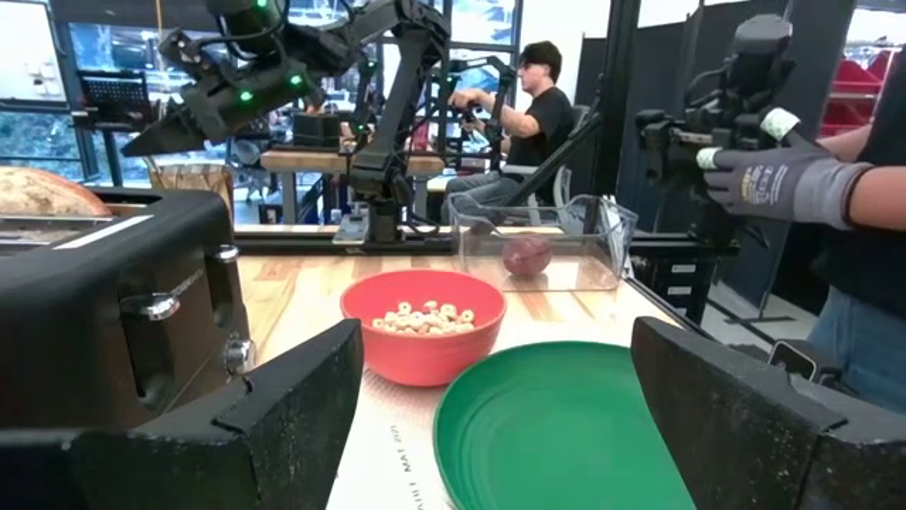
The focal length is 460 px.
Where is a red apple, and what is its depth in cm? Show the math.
Pixel: (527, 250)
Opposite edges: (503, 256), (551, 256)
Span in the image = 551 - 503 = 48 px
Physical span ≈ 6.8 cm
Depth = focal length · physical span / span in the image = 460 · 6.8 / 48 = 65.2 cm
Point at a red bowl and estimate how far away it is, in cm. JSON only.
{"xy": [419, 360], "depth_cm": 37.1}
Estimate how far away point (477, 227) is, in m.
0.642
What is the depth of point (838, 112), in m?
3.528
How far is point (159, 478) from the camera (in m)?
0.044
